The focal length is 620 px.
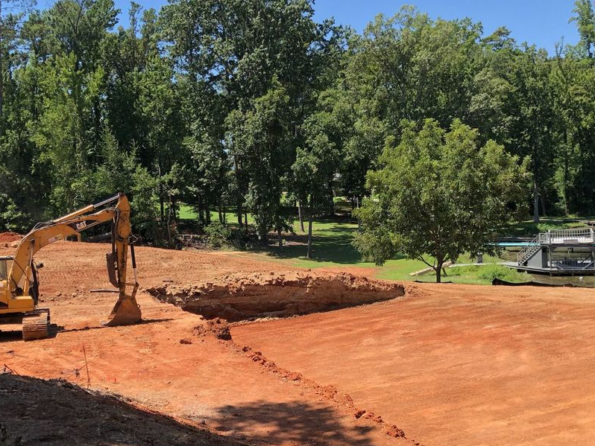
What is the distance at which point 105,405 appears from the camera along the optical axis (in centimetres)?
975

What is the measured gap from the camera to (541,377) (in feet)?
48.8

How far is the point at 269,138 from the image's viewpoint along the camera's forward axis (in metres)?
43.3

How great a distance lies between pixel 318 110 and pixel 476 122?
533 inches

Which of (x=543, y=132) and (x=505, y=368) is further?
(x=543, y=132)

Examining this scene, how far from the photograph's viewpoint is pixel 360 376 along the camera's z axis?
602 inches

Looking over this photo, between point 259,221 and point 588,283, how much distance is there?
2203cm

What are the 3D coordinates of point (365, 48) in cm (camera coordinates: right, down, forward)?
(573, -1470, 5391)

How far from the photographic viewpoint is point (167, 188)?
48.1 metres

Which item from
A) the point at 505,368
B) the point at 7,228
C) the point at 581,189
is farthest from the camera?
the point at 581,189

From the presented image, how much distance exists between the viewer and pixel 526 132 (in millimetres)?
65776

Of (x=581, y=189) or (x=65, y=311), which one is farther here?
(x=581, y=189)

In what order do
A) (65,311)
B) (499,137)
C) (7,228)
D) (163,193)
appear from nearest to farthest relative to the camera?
1. (65,311)
2. (7,228)
3. (163,193)
4. (499,137)

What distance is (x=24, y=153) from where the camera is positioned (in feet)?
143

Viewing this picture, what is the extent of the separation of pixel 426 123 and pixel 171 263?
17489 millimetres

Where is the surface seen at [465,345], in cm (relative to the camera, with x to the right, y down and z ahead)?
(477, 348, 1766)

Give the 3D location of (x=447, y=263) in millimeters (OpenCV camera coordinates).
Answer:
(10150, 2806, 42395)

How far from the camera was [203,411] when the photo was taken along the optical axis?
470 inches

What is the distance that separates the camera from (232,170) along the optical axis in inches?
1821

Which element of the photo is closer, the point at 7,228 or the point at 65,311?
the point at 65,311

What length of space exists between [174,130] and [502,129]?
31.7 metres

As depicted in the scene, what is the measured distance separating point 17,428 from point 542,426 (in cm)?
960

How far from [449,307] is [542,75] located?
5326cm
